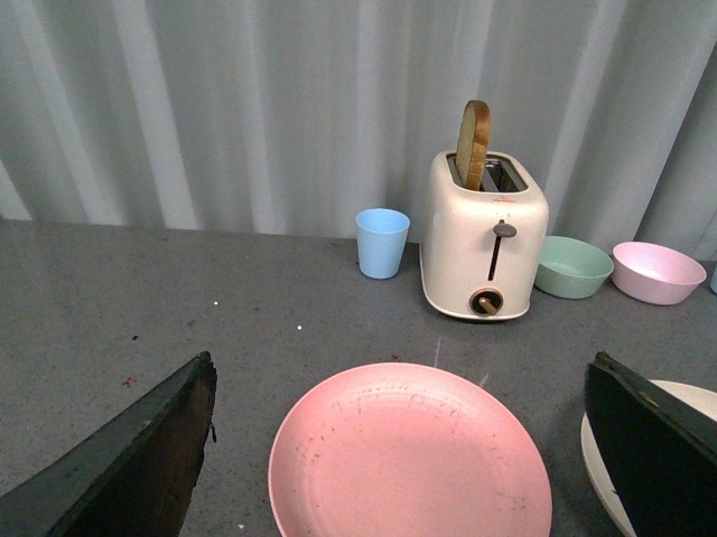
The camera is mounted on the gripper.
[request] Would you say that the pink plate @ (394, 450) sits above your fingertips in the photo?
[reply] No.
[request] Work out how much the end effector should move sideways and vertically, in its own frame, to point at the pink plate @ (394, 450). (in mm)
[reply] 25 millimetres to the right and 271 millimetres down.
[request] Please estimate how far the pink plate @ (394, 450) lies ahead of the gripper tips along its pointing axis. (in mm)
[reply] 194 millimetres.
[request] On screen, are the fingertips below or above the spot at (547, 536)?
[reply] Above.
